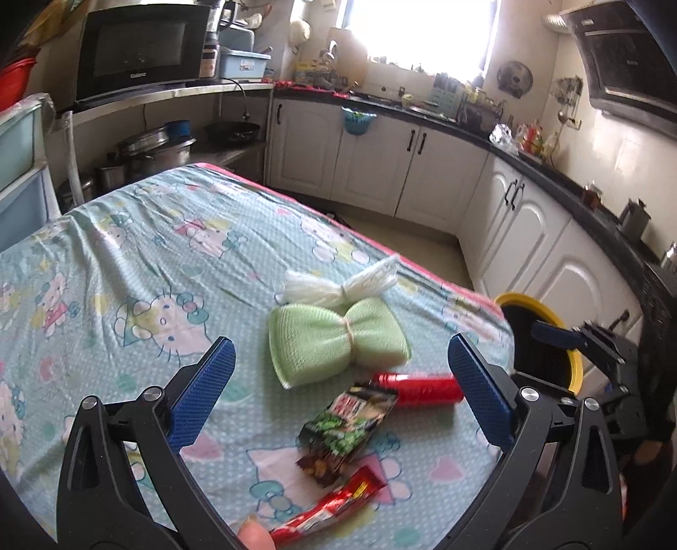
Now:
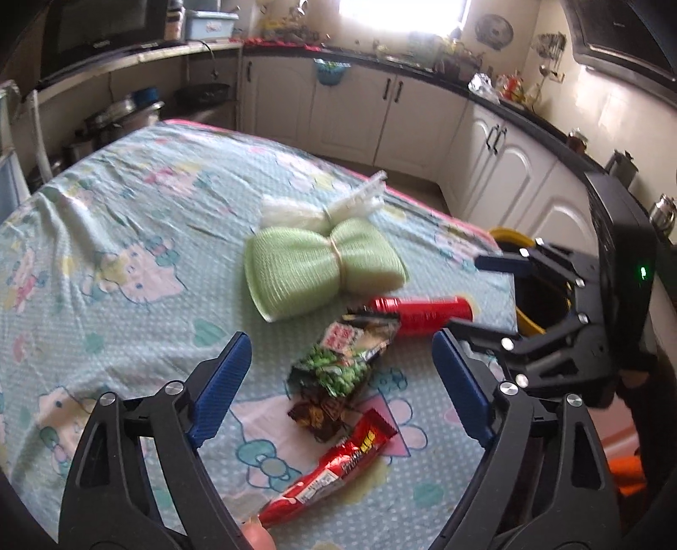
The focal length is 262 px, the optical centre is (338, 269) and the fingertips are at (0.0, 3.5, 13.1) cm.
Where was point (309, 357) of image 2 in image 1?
[318, 420]
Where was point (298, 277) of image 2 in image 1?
[314, 353]
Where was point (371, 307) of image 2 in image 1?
[374, 382]
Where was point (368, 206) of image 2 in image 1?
[382, 283]
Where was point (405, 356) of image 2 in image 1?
[401, 423]
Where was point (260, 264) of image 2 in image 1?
[282, 337]
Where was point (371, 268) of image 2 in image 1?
[378, 348]
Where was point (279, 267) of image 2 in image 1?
[298, 342]
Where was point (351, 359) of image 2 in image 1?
[353, 426]
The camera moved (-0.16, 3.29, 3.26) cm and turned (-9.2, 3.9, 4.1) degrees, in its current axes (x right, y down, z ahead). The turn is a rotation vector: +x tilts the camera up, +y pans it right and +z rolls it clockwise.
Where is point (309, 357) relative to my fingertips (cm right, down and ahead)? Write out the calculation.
Match in image 1: (318, 420)
Lens distortion: too large to triangulate
Depth by eye ≈ 17.1 cm
Right of the camera ≈ -2.0 cm
Down from the camera ≈ 6.0 cm
From the fingertips = (right, down, depth) - fingertips = (-2.0, 6.0, 17.1) - (0.0, 3.5, 13.1) = (-2.0, 2.5, 4.0) cm
Between the fingers? no
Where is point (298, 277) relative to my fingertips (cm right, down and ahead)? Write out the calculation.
Match in image 1: (314, 353)
Lens distortion: too large to triangulate
Depth by eye ≈ 18.9 cm
Right of the camera = (x - centre x) * depth / focal length = (298 - 338) * 18.9 / 262 = -2.9 cm
Down from the camera = (y - centre y) * depth / focal length = (277 - 269) * 18.9 / 262 = 0.6 cm
From the fingertips = (right, down, depth) - fingertips = (-2.9, 0.6, 18.9) - (0.0, 3.5, 13.1) = (-2.9, -2.9, 5.8) cm
Between the fingers? no
